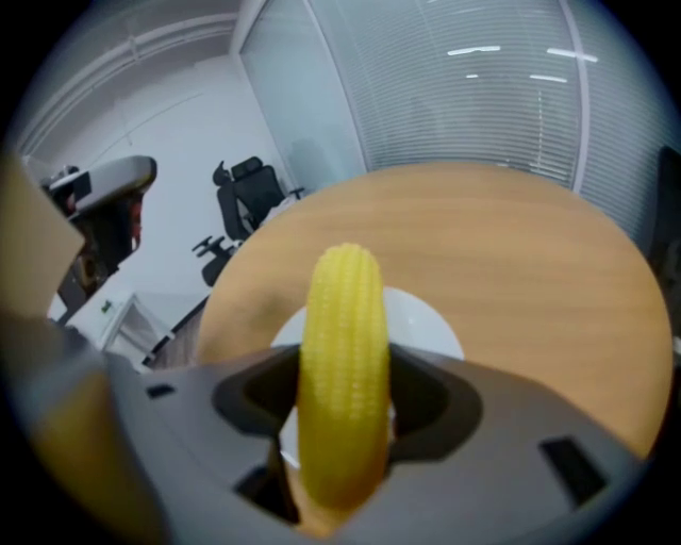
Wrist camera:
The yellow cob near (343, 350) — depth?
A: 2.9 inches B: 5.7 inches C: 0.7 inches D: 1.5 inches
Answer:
A: 2.9 inches
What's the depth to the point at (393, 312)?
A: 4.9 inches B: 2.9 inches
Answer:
A: 4.9 inches
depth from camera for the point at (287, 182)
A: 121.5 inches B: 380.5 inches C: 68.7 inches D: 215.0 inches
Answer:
C: 68.7 inches
